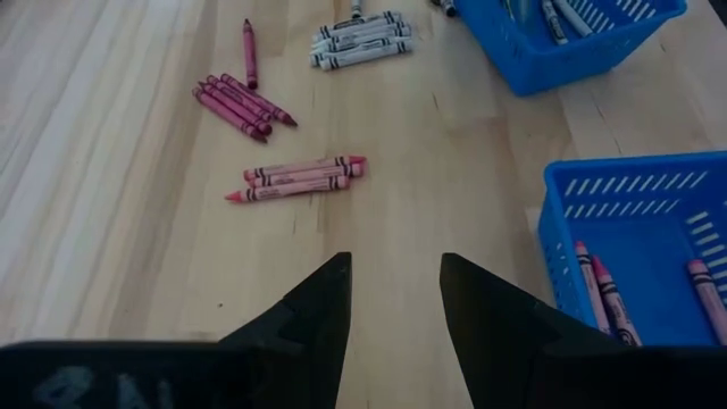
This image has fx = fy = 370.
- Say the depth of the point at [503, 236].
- Relative to the camera, the point at [503, 236] sits at a depth of 24.3 centimeters.
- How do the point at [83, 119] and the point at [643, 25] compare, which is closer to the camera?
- Between the point at [83, 119] and the point at [643, 25], the lens is nearest to the point at [643, 25].
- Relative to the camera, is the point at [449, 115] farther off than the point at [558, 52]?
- yes
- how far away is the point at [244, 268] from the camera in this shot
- The estimated depth of the point at [244, 268] from the camera is 24.8 centimeters.
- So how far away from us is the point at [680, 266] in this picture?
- The camera is separated from the point at [680, 266] by 22.2 centimeters.
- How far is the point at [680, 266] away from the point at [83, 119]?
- The vector from the point at [680, 266] to the point at [83, 119] has a length of 46.9 centimeters.
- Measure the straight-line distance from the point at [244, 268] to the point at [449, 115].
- The point at [244, 268] and the point at [449, 115] sit about 19.1 centimeters from each other.
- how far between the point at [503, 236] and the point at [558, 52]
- The distance separating the point at [503, 236] and the point at [558, 52] is roughly 12.7 centimeters.
